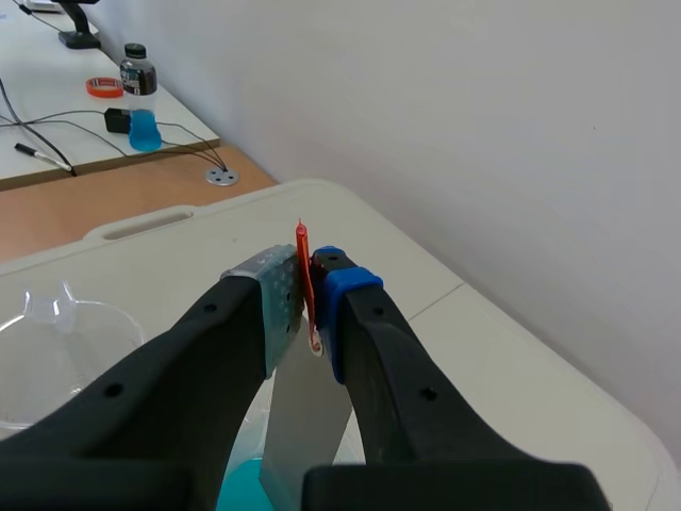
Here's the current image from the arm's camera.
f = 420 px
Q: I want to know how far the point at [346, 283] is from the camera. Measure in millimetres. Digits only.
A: 102
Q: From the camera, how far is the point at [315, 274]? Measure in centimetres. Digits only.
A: 12.0
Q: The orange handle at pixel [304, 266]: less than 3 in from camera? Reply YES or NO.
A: NO
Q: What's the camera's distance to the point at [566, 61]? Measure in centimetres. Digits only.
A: 46.8
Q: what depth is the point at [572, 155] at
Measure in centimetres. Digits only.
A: 49.7
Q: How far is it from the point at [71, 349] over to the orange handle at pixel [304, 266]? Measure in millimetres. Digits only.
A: 272
